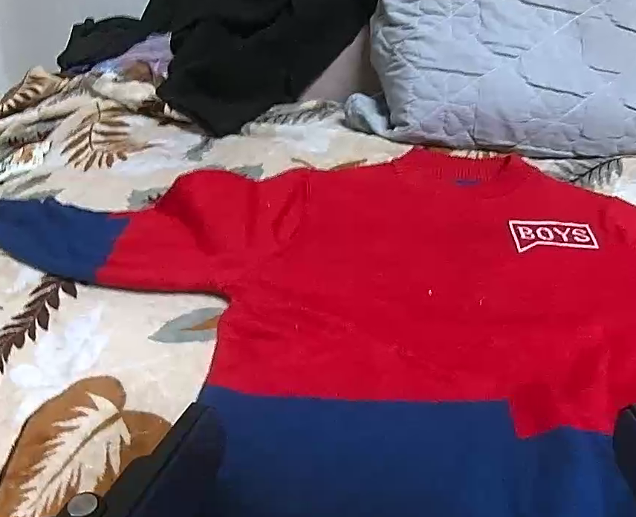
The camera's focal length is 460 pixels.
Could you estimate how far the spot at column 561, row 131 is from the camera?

18.6 inches

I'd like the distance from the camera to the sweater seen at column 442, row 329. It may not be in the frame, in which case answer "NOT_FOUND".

12.6 inches

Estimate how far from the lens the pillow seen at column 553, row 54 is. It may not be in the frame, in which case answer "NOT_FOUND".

18.2 inches

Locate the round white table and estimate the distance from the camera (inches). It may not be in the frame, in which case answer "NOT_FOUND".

NOT_FOUND

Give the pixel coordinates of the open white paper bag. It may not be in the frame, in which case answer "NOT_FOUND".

NOT_FOUND

